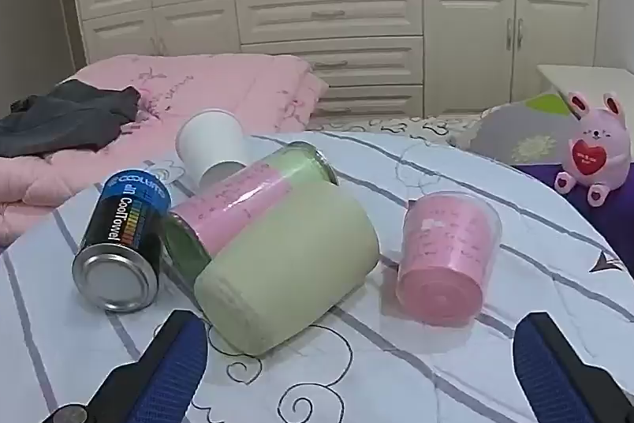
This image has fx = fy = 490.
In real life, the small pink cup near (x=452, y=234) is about 0.087 meters long.
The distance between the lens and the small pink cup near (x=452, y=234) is 0.296 meters.
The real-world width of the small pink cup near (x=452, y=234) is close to 0.056 meters.
